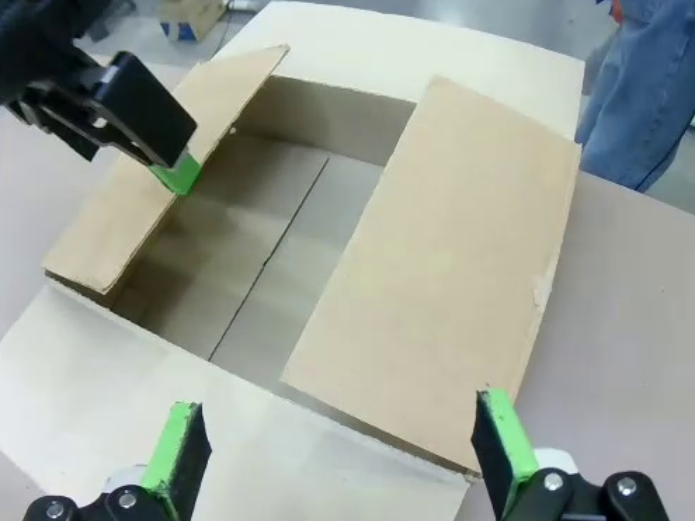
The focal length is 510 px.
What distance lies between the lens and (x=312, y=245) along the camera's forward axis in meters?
0.45

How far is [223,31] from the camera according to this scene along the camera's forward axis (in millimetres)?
1991

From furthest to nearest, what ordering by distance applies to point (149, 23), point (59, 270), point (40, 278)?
point (149, 23)
point (40, 278)
point (59, 270)

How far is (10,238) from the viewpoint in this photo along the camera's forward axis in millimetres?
515

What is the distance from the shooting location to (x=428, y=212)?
0.30 metres

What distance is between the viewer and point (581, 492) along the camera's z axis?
100 mm

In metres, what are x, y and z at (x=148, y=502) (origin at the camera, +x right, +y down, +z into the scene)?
(-0.042, 0.052, 0.094)

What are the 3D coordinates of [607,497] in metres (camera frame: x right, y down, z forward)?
(0.057, 0.051, 0.092)

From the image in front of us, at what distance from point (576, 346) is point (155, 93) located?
1.150ft

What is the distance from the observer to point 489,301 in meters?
0.28

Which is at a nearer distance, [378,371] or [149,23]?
[378,371]

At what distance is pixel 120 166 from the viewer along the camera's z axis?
39.0 centimetres

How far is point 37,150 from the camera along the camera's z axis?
57.9 centimetres

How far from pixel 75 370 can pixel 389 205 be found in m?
0.24

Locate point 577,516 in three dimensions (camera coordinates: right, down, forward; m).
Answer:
(0.051, 0.055, 0.093)

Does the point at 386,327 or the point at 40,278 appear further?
the point at 40,278

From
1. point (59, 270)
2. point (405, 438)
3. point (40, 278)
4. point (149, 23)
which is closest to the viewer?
point (405, 438)

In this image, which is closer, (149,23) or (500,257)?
(500,257)

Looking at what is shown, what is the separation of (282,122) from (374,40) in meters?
0.12

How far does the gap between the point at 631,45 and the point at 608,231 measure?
47.6 centimetres

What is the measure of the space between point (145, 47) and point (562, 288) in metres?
2.19

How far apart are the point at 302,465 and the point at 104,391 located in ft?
0.47

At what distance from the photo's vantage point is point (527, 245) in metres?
0.30
